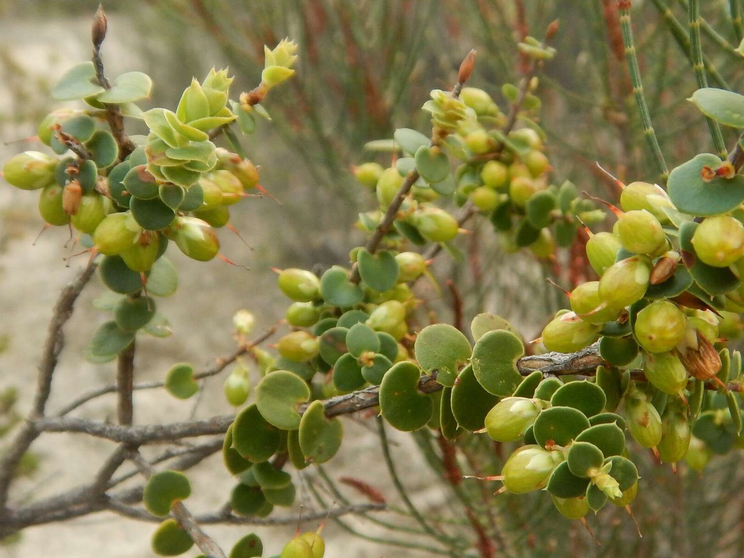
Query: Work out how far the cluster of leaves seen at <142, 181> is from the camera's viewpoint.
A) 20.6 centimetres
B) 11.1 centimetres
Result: B
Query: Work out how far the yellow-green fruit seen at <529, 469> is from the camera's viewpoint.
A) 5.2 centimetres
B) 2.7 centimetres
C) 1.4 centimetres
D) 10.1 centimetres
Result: D
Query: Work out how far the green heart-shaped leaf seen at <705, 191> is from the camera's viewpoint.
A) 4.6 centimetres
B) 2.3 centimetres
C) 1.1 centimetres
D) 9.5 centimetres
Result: D
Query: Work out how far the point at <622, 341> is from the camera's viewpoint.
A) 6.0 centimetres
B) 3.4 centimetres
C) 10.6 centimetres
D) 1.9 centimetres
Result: C
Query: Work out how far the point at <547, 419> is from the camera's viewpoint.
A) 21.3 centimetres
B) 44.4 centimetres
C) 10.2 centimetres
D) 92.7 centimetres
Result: C
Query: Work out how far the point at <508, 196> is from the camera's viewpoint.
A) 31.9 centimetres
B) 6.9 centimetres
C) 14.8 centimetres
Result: C
